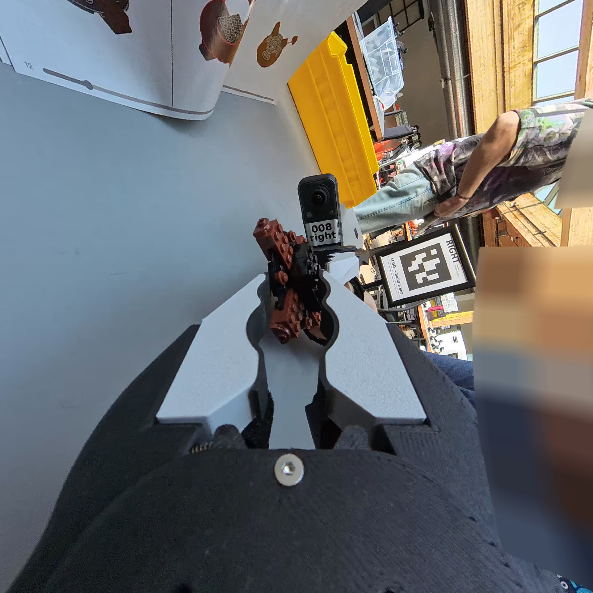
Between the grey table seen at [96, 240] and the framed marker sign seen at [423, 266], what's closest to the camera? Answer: the grey table
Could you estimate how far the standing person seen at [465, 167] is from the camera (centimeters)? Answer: 114.5 centimeters
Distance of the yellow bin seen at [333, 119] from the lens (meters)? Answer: 0.489 meters
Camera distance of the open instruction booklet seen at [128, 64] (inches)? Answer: 6.9 inches
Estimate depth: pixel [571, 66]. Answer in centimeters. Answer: 486.4 centimeters
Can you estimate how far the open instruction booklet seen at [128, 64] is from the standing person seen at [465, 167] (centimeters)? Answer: 138.9 centimeters
